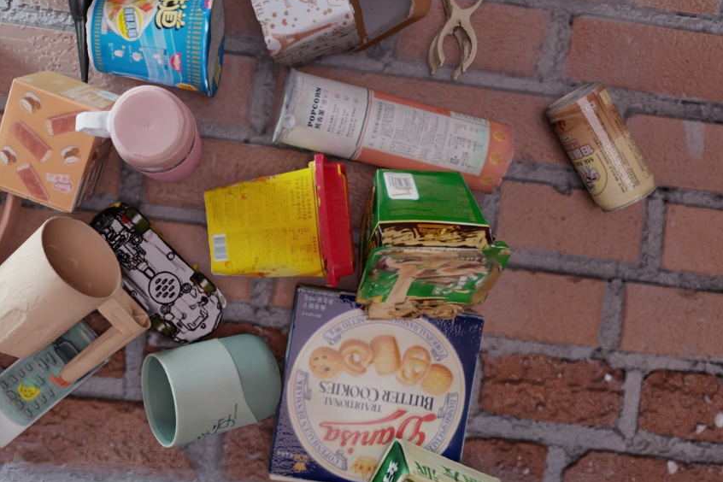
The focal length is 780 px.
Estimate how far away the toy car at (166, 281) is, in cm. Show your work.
Opposite edges: (92, 218), (210, 334)
Real size across the view ≈ 15.3 cm
Size in the image = √((210 - 92)² + (334 - 218)²) = 165 px
Depth = focal length · real size / size in the image = 780 · 15.3 / 165 = 72.3 cm
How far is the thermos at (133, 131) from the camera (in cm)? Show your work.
Opposite edges: (86, 111), (186, 176)
Real size across the view ≈ 9.9 cm
Size in the image = √((186 - 86)² + (176 - 111)²) = 119 px
Depth = focal length · real size / size in the image = 780 · 9.9 / 119 = 64.9 cm
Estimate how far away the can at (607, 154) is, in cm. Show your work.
Opposite edges: (569, 92), (632, 204)
Real size across the view ≈ 12.3 cm
Size in the image = √((632 - 569)² + (204 - 92)²) = 129 px
Depth = focal length · real size / size in the image = 780 · 12.3 / 129 = 74.4 cm
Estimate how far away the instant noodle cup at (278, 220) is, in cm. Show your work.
Opposite edges: (206, 219), (351, 220)
Real size across the view ≈ 13.1 cm
Size in the image = √((351 - 206)² + (220 - 219)²) = 145 px
Depth = focal length · real size / size in the image = 780 · 13.1 / 145 = 70.5 cm
